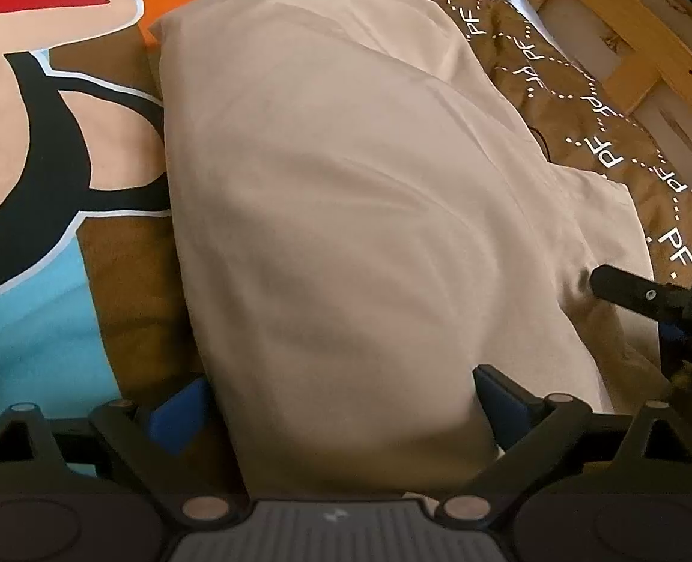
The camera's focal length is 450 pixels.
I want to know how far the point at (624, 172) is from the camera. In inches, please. The depth is 11.9 inches.
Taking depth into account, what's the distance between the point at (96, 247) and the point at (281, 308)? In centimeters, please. That's roughly 9.3 centimeters.
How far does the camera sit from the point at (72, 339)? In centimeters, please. The point at (72, 339) sits about 14.4 centimeters away.
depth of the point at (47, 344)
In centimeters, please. I'd estimate 13.8 centimeters.
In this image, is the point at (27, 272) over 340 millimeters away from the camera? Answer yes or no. no
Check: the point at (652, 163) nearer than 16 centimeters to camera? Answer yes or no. no
